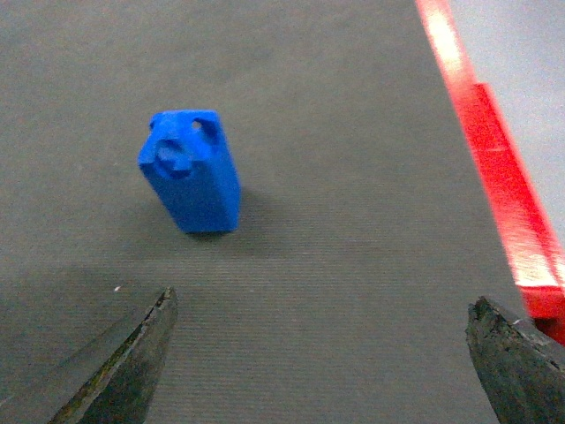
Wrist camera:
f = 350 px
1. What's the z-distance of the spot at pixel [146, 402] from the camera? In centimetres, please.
8.5
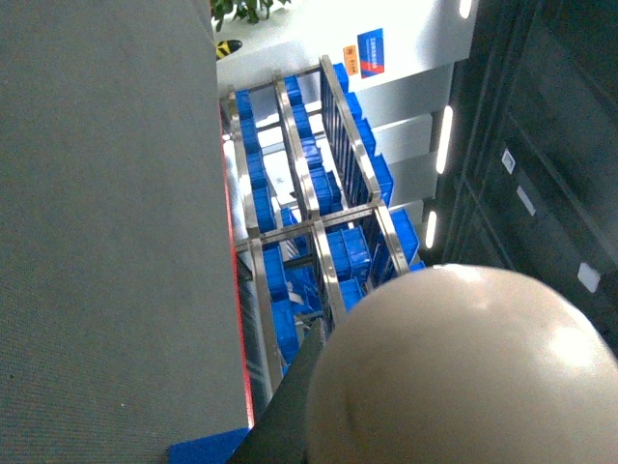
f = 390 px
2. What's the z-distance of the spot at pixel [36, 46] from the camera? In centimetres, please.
34.3
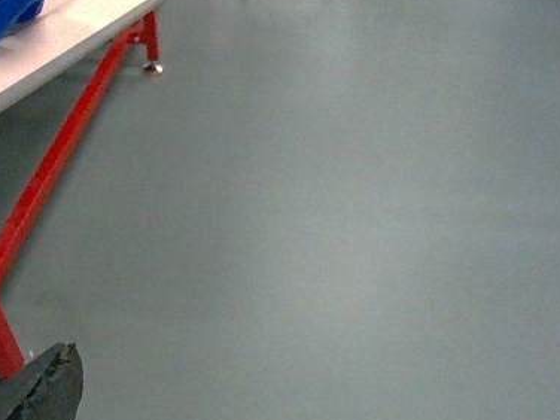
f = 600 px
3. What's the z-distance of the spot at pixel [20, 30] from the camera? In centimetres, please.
22.2
